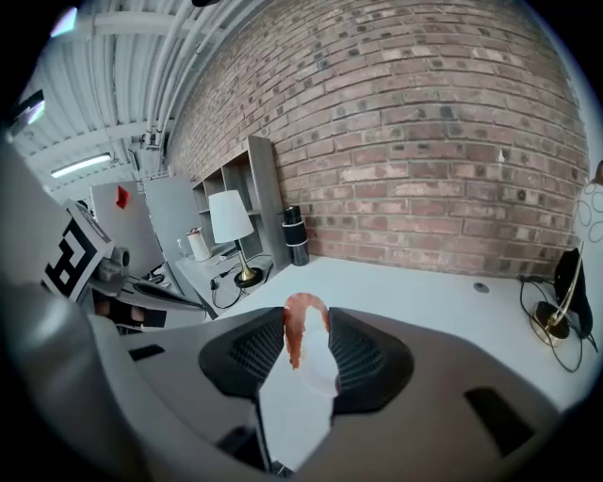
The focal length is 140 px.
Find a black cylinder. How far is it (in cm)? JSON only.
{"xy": [296, 236], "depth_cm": 55.2}
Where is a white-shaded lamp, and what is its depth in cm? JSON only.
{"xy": [231, 225], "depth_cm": 46.1}
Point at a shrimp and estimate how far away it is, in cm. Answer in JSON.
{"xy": [296, 305], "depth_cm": 11.2}
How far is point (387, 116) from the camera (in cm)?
31.7
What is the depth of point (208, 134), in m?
0.857
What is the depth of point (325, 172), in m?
0.506
